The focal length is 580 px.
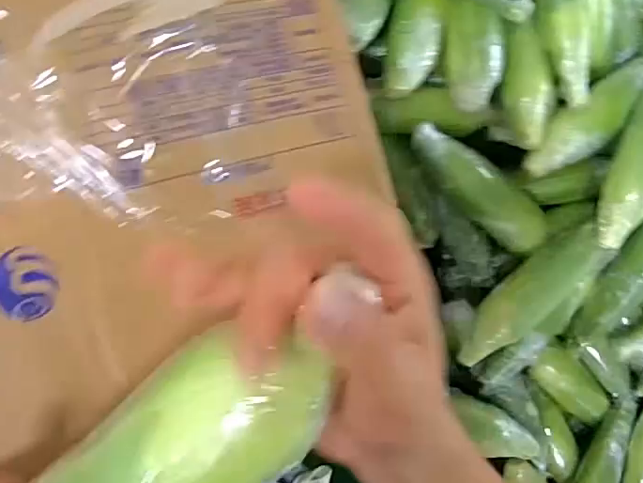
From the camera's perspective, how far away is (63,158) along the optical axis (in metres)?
0.30

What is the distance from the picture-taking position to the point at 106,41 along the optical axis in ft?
1.06

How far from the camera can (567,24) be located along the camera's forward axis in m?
0.53

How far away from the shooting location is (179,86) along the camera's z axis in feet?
1.10

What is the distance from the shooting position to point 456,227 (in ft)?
1.99

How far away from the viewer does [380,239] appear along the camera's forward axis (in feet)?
0.63

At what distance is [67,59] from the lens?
31.3cm

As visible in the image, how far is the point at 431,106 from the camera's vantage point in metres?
0.56

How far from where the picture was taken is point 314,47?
1.219ft
